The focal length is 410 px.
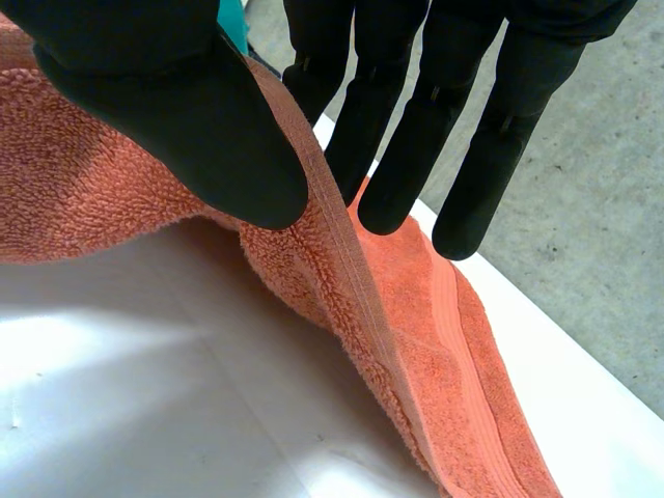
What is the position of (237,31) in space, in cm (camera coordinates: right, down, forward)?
(-12.7, -29.8, 56.5)

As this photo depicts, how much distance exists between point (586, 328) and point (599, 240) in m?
0.126

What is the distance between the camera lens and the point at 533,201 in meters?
0.602

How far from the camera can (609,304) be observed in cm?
55.7

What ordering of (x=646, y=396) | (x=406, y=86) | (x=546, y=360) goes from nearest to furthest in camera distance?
(x=546, y=360) < (x=646, y=396) < (x=406, y=86)

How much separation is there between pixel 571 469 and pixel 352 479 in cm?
20.5

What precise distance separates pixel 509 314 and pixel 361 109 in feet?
1.383

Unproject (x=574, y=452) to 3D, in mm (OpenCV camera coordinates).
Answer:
(188, 159, 310)

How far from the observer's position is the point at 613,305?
21.80 inches

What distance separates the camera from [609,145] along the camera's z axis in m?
0.546

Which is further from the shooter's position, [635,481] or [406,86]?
[406,86]

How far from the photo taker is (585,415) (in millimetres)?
382

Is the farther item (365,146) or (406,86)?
(406,86)

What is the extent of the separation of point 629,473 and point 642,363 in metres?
0.265

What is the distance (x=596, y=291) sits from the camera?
1.851 ft

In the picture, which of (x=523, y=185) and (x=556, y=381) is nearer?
(x=556, y=381)

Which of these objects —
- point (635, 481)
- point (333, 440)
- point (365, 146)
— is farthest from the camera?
point (635, 481)

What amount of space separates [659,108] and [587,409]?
39.2 centimetres

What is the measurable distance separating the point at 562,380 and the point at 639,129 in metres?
0.350

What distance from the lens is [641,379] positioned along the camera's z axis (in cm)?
54.2

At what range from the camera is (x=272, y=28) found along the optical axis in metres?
0.855

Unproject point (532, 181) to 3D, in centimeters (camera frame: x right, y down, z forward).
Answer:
(30.2, -9.6, 60.1)

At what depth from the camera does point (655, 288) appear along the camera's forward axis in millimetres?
527
